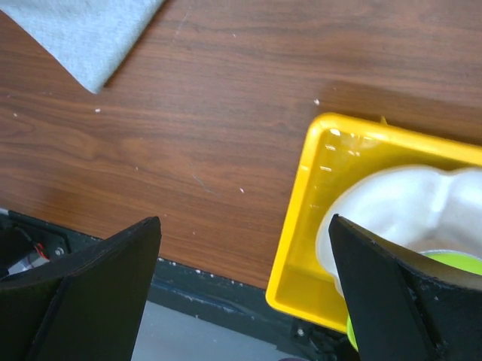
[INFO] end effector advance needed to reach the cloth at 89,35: 258 millimeters
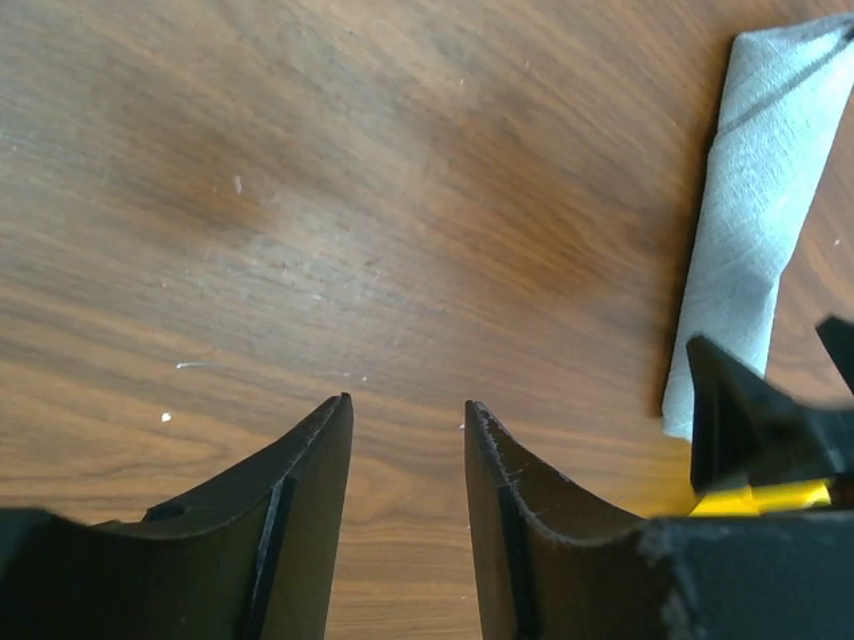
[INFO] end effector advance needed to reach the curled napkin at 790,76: 152 millimeters
